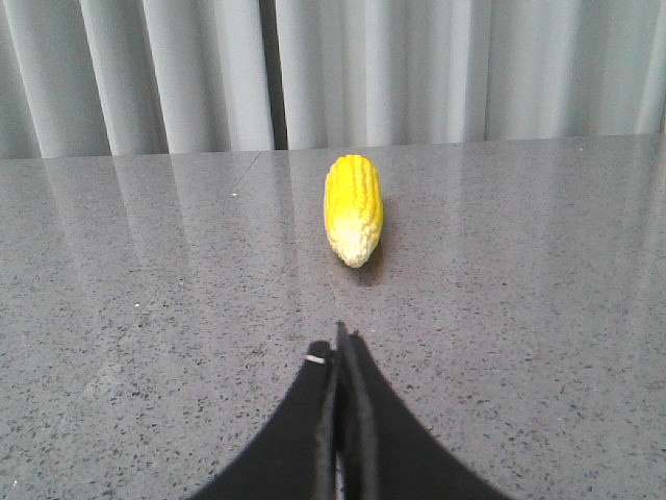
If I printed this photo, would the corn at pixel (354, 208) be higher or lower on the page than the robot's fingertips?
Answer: higher
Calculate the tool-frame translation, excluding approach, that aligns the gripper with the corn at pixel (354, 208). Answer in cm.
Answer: right: 1 centimeter, then down: 4 centimeters
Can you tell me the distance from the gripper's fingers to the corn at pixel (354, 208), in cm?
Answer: 26 centimeters
